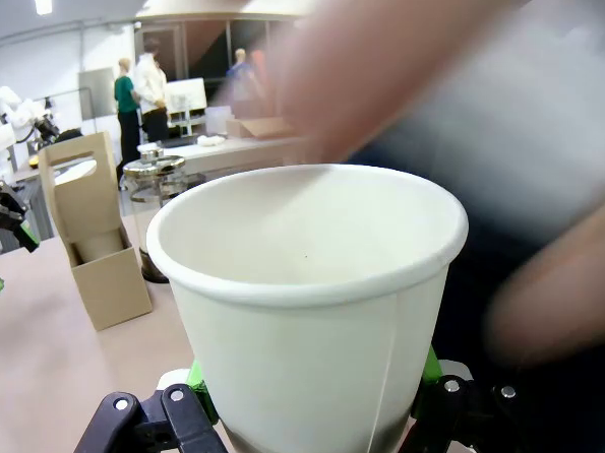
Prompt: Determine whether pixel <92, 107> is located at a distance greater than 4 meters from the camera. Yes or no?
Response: Yes

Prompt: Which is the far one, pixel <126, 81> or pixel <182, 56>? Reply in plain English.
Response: It would be pixel <182, 56>.

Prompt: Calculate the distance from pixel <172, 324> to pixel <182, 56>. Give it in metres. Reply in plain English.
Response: It comes to 6.16 meters.

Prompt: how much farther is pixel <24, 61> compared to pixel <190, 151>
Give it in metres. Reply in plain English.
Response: 2.49 meters, approximately.

